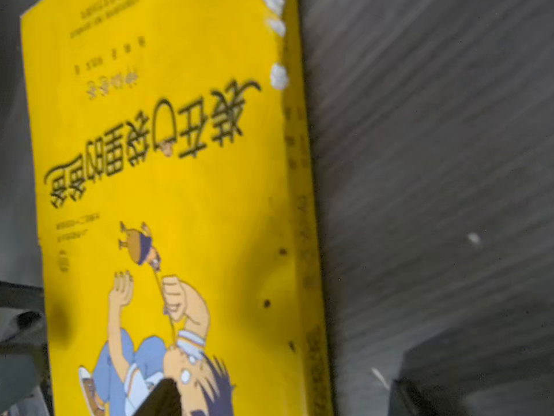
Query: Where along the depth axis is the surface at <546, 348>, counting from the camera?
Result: 7.6 centimeters
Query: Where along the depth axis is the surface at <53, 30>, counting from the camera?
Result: 15.5 centimeters
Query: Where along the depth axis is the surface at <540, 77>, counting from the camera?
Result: 6.8 centimeters
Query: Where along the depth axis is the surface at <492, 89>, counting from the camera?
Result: 7.4 centimeters
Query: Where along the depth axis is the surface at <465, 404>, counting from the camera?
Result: 8.8 centimeters
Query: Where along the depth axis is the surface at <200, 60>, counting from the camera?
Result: 10.8 centimeters
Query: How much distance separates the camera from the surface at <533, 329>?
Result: 7.6 centimeters
